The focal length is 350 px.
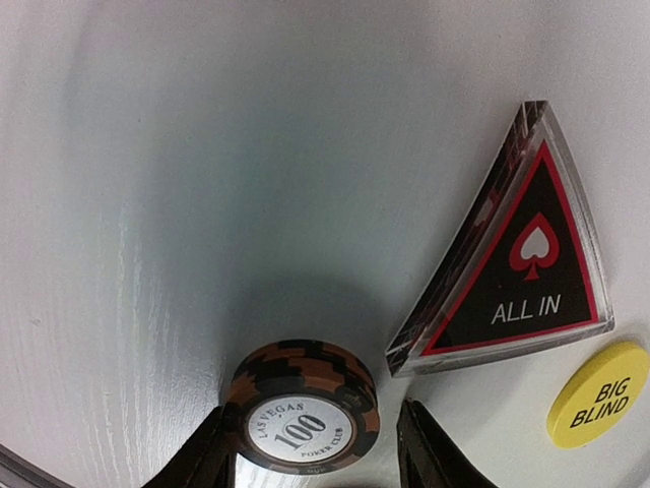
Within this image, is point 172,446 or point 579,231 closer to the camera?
point 579,231

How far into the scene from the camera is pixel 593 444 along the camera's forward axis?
10.8 cm

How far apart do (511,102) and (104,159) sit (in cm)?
9.3

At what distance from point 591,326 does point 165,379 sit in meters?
0.124

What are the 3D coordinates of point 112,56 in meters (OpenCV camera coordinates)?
(-0.046, -0.042, 0.061)

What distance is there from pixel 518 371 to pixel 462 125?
0.074m

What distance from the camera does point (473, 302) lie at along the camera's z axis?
0.242ft

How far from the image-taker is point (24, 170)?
69 millimetres

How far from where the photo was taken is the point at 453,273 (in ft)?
0.243

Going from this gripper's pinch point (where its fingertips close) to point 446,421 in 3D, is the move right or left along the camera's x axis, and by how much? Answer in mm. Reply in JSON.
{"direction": "right", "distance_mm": 41}

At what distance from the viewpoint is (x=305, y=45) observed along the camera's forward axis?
6.2 centimetres

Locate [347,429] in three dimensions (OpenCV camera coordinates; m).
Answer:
(0.007, 0.045, 0.077)

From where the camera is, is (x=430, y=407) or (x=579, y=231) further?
(x=430, y=407)

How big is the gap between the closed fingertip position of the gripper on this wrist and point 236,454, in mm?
28

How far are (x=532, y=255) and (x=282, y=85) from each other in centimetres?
6.6

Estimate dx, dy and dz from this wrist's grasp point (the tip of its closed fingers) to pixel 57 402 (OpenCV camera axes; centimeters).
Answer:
(-9.5, 0.6, 0.2)

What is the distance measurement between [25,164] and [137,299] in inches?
1.91

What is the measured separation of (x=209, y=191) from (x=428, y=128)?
0.048 metres

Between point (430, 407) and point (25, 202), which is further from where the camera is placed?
point (430, 407)

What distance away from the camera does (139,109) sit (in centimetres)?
6.6

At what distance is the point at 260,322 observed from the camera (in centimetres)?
8.2

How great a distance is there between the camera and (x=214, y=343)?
0.084m

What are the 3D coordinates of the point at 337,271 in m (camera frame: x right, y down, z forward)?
(0.004, 0.006, 0.078)

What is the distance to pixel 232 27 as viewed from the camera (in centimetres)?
6.1

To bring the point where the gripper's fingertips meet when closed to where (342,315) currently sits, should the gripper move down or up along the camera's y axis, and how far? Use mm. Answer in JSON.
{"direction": "up", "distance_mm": 35}
